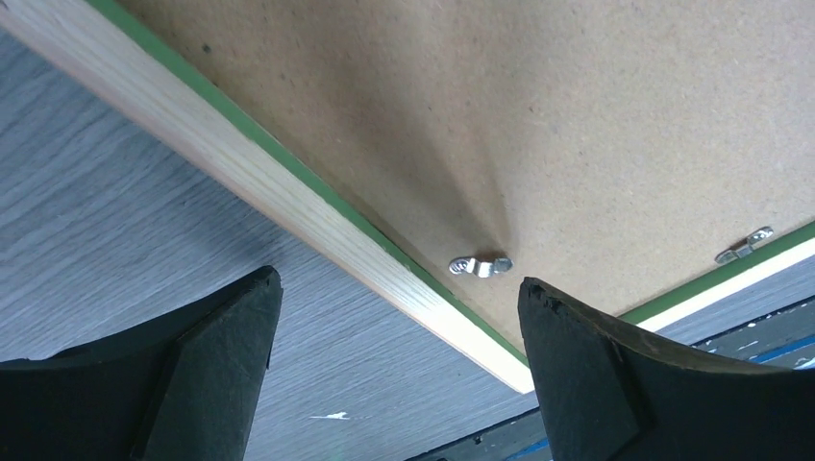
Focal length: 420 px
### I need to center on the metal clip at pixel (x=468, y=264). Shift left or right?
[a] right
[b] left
a

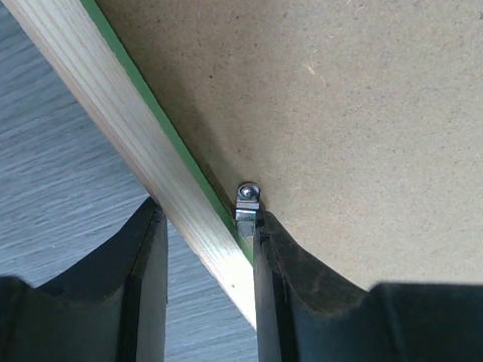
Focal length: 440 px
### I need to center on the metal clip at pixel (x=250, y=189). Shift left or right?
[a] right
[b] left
a

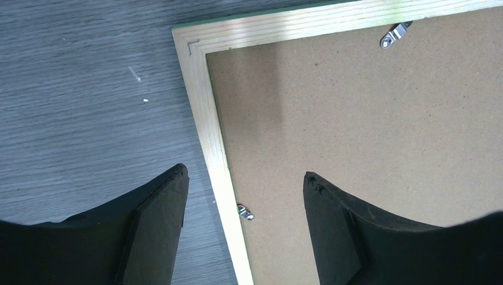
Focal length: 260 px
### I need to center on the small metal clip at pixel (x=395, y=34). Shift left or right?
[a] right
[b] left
a

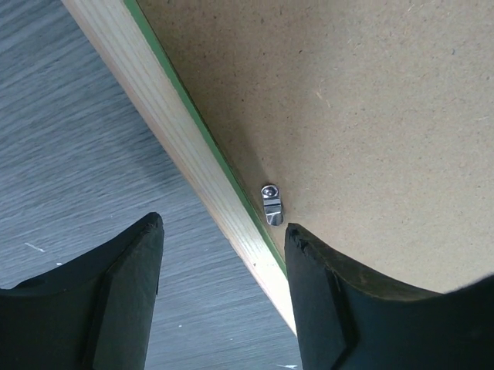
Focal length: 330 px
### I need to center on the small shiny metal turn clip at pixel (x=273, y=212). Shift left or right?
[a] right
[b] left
a

